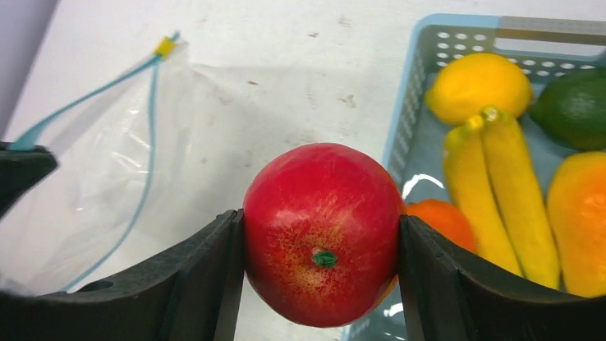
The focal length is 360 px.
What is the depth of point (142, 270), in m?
0.083
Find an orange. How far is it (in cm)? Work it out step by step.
Location: (441, 216)
Edge pixels: (419, 202), (475, 238)
Span in pixels = √((475 − 419)² + (238 − 202)²) = 67 px
Real span ≈ 5.1 cm
Depth = focal length × real span ÷ span in pixels = 360 × 5.1 ÷ 67 = 27.4 cm
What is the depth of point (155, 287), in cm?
7.0
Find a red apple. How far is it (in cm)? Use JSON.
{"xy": [323, 206], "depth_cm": 12.4}
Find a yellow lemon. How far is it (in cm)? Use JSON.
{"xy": [480, 81], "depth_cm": 29.3}
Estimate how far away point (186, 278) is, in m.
0.081
